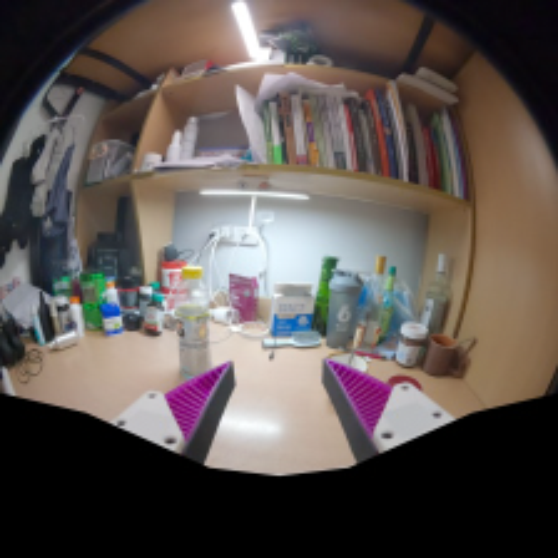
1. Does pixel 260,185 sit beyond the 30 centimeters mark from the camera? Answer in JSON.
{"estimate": true}
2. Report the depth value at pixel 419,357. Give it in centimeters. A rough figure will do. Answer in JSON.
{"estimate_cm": 48}
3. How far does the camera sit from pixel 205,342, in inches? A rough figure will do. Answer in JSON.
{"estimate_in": 16}
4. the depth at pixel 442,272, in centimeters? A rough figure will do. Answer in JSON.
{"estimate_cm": 53}
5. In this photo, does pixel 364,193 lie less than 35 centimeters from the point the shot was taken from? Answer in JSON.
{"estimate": false}
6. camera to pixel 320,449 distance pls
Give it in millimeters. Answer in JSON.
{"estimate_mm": 251}
